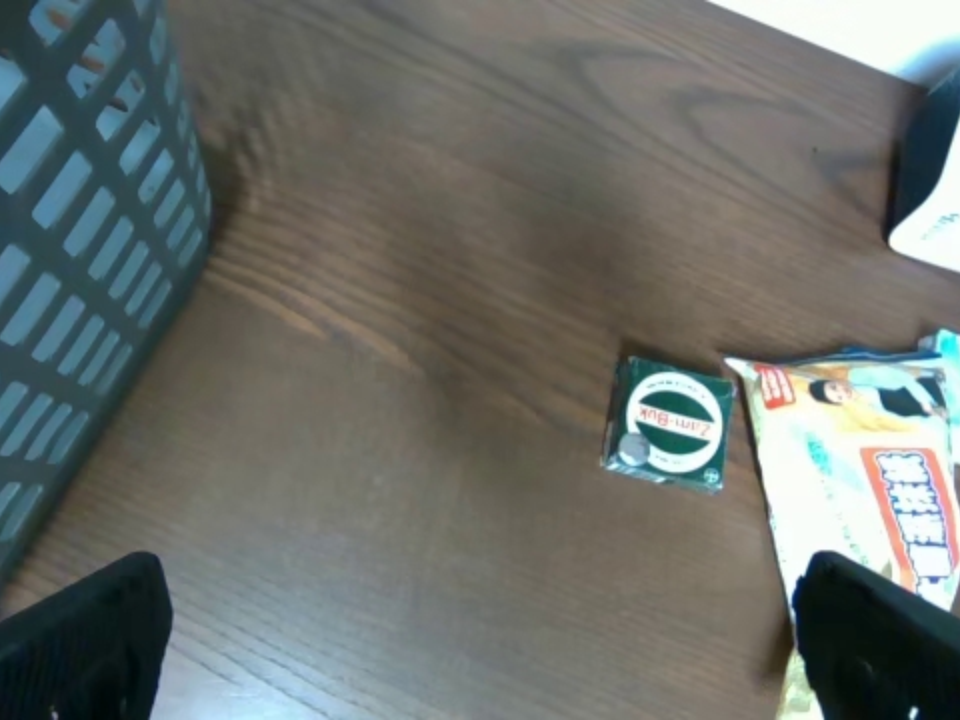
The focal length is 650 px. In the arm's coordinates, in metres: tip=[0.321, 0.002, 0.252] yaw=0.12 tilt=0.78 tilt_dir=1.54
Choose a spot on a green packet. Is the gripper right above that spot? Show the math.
Green packet: at (669, 403)
Going straight down, the gripper lands at: (403, 576)
Error right in the image ≈ 0.141 m
Error up in the image ≈ 0.092 m
Image right, in the arm's axes = (cos(yaw), sin(yaw)) = (cos(0.12), sin(0.12)) = (0.993, 0.120)
Image up, in the arm's axes = (-sin(yaw), cos(yaw)) = (-0.120, 0.993)
Move = error right · image right + error up · image up = 0.141 · (0.993, 0.120) + 0.092 · (-0.120, 0.993) = (0.129, 0.108) m
New position = tip + move = (0.321, 0.002) + (0.129, 0.108) = (0.450, 0.110) m
Distance to move = √(0.129² + 0.108²) = 0.168 m
Lined up (within 0.02 m)? 0.168 ≥ 0.02, so no
